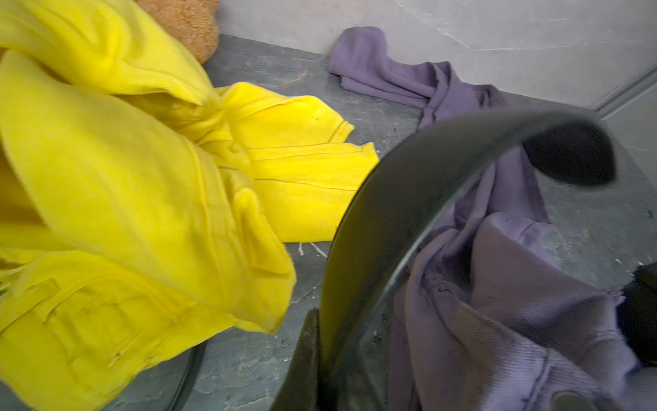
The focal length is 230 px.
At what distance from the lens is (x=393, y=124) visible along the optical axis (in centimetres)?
42.3

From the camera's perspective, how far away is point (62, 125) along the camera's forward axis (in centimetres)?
11.9

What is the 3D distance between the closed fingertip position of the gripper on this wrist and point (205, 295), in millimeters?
87

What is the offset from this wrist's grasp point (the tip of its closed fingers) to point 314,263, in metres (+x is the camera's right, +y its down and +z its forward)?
(-0.016, 0.027, 0.184)

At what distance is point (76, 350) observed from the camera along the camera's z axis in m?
0.179

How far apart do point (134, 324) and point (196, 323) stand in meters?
0.055

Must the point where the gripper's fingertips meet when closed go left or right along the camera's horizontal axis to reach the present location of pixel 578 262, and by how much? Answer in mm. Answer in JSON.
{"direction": "right", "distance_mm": 392}

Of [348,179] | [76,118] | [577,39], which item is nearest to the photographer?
[76,118]

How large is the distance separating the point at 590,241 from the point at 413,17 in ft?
1.585

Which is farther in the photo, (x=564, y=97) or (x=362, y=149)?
(x=564, y=97)

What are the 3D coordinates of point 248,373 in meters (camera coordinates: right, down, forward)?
(-0.076, 0.159, 0.219)

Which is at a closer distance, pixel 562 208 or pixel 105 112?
pixel 105 112

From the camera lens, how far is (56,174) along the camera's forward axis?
4.59 inches

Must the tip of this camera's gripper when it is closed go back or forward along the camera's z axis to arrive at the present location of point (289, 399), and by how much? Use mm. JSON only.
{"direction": "back", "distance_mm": 36}

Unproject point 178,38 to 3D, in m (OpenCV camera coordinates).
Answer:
(-0.202, -0.197, 0.308)

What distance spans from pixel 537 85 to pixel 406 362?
2.245 ft

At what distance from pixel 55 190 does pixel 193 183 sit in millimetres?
64

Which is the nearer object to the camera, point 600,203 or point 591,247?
point 591,247

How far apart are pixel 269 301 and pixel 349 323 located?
0.399ft

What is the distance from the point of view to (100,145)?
0.126 meters

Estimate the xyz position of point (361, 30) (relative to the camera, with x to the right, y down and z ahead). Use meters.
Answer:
(0.064, -0.295, 0.438)

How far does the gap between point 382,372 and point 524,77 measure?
2.210 feet

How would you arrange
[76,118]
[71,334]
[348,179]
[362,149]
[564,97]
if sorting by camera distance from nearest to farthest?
[76,118] → [71,334] → [348,179] → [362,149] → [564,97]

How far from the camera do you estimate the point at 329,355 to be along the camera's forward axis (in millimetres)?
65

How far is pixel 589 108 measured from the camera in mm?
620

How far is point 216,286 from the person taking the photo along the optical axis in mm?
143

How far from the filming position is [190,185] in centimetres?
16.0
